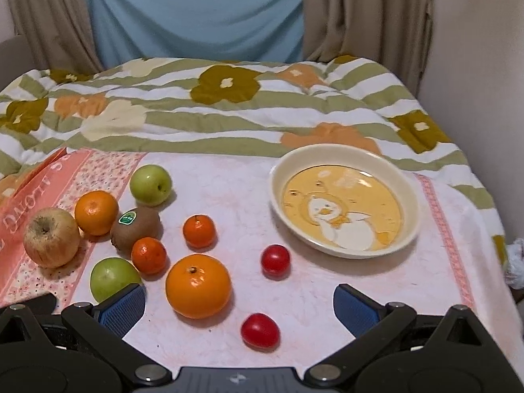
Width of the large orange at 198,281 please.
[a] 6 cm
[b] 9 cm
a
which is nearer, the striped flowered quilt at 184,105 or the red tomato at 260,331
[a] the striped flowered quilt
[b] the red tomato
b
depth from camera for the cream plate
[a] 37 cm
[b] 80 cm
a
